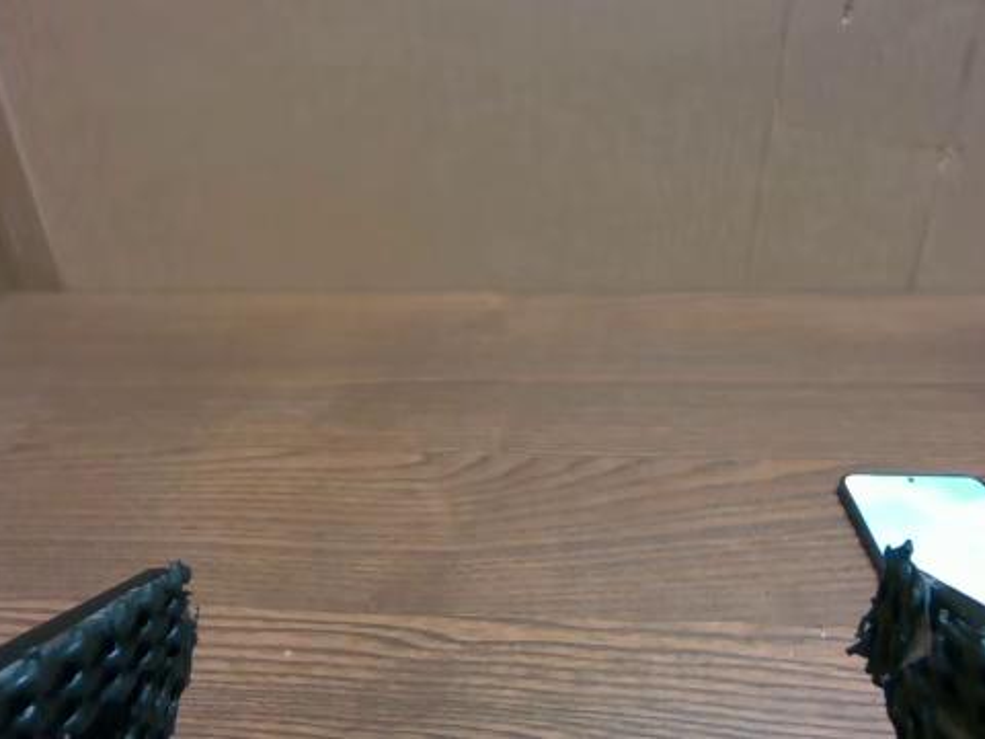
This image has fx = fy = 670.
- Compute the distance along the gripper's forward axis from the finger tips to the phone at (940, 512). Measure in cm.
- 20 centimeters.
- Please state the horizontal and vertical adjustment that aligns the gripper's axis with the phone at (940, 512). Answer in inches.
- 9 inches right and 6 inches down.
